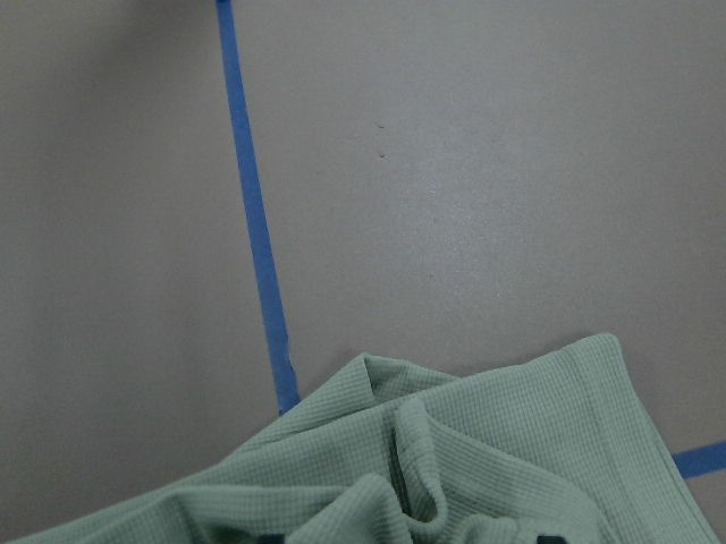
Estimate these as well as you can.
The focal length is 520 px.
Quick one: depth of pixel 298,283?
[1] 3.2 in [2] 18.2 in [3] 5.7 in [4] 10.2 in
[4]
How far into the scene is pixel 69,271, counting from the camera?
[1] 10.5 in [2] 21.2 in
[1]
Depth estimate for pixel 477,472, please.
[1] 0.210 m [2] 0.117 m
[1]
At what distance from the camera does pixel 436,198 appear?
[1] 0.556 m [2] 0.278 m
[2]
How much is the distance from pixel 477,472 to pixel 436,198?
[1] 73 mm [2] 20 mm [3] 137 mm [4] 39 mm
[3]
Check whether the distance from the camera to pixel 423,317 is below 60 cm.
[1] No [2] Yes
[2]
